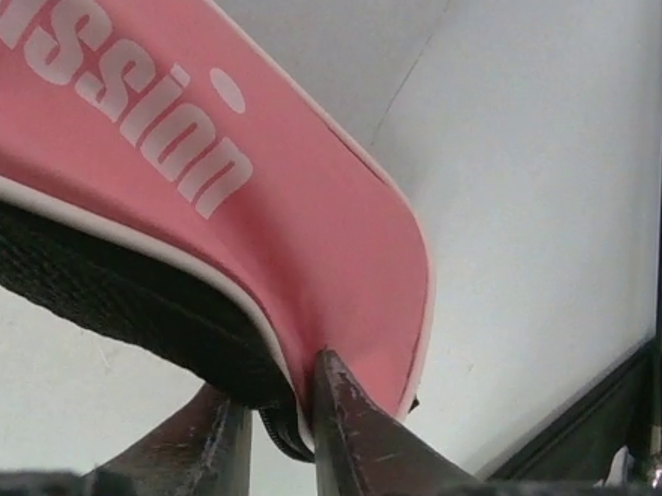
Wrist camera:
Distance of point (631, 254) from the lens? Report lengths in cm. Answer in JSON. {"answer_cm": 29.5}
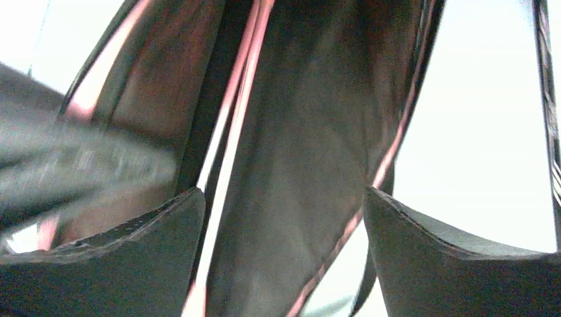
Distance of point (165, 235) from the lens? Report lengths in cm. Answer in JSON. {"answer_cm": 10.1}
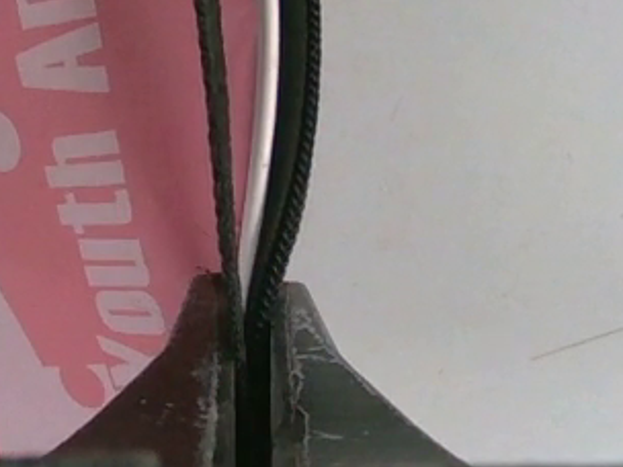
Distance of point (402, 322) from the lens? Report lengths in cm. Answer in JSON. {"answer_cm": 26.2}
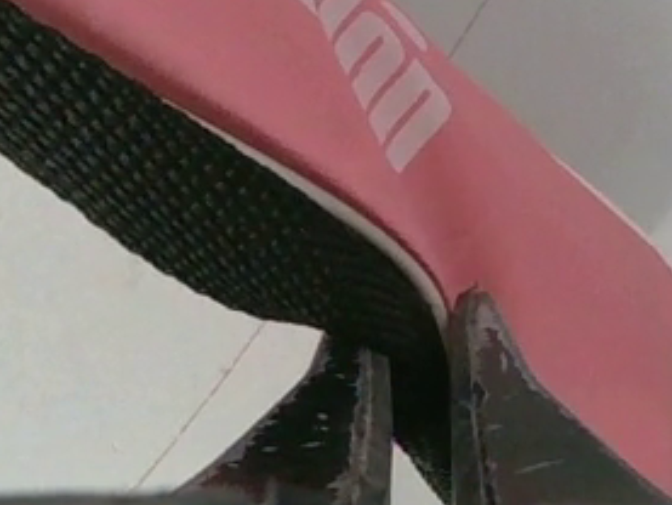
Distance of point (457, 108) from the lens? Report lengths in cm. Answer in JSON. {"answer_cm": 16.1}
